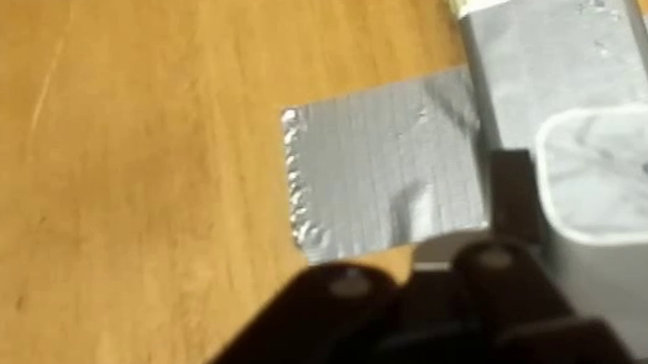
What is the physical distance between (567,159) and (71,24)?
219 mm

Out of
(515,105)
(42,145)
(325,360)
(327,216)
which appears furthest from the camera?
(42,145)

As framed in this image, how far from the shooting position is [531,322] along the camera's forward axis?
10.4cm

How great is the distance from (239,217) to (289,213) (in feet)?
0.051

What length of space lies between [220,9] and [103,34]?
0.041m

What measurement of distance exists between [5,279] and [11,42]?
83 millimetres

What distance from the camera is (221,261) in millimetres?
270

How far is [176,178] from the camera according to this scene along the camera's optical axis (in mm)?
288

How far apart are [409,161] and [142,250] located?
0.083 metres

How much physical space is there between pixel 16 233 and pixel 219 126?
7.0 centimetres

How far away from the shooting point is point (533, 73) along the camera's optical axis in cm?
22.4

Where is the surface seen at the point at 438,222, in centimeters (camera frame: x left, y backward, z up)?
(-3.1, -24.9, -1.1)

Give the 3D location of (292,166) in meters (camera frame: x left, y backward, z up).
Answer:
(0.009, -0.275, 0.005)

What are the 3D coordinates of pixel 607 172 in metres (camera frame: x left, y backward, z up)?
(-0.047, -0.145, 0.002)

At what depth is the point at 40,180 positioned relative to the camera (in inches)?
12.03

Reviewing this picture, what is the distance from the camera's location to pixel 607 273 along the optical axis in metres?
0.142

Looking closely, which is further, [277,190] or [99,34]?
[99,34]

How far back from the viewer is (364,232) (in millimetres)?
257

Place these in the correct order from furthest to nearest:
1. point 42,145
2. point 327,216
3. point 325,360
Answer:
point 42,145 → point 327,216 → point 325,360

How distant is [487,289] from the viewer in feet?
0.377

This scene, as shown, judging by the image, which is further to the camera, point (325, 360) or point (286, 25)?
point (286, 25)

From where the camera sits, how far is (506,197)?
0.484ft

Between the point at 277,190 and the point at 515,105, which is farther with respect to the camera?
the point at 277,190
